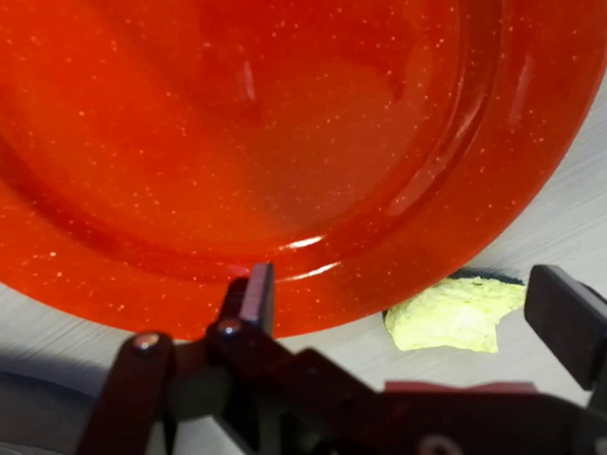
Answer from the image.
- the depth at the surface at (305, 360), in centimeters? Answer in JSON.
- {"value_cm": 9.6}
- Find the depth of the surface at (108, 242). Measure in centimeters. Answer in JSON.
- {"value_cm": 21.1}
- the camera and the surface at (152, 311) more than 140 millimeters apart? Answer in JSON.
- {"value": true}
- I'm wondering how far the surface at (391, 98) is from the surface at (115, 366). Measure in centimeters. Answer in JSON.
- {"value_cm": 13.6}
